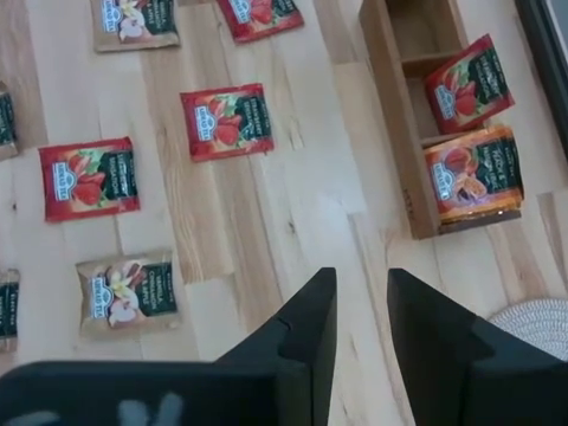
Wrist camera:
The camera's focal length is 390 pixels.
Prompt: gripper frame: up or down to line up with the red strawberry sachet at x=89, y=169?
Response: Down

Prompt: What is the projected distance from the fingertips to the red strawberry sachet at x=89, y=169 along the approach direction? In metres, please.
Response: ~0.224 m

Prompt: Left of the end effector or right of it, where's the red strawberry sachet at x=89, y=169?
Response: Left

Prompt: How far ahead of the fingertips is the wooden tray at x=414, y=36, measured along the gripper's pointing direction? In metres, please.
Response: ~0.339 m

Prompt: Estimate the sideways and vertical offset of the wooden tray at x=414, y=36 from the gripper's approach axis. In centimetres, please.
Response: Right 8.0 cm and up 9.0 cm

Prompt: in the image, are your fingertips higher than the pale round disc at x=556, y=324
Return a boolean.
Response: True

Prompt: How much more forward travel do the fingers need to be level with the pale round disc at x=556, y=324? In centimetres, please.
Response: ~21.3 cm

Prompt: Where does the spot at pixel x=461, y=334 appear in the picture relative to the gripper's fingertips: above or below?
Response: Below

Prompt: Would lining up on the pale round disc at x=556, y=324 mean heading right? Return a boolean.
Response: True

